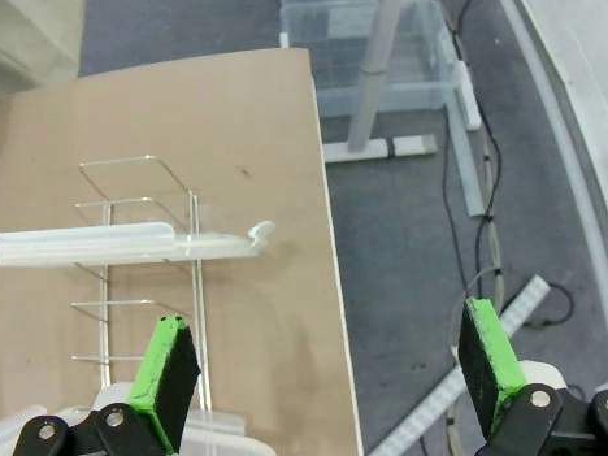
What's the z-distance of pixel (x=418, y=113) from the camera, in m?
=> Around 1.484 m
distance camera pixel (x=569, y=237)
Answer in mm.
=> Around 1348 mm
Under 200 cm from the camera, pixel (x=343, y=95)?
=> Yes
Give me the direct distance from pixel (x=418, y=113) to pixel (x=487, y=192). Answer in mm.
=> Around 343 mm
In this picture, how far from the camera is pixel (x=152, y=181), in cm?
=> Around 43.7 cm
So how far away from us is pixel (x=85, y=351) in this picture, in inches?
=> Around 15.3 in
